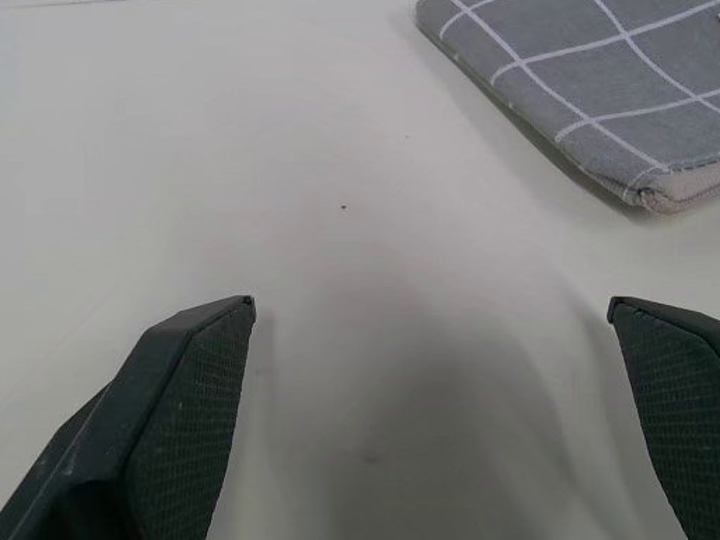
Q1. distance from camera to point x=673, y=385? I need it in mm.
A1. 79 millimeters

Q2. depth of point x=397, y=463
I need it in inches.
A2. 3.9 inches

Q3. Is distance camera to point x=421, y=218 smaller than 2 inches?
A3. No

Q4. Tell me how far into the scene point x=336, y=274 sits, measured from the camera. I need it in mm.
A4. 123 millimeters

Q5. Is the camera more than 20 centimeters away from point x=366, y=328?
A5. No

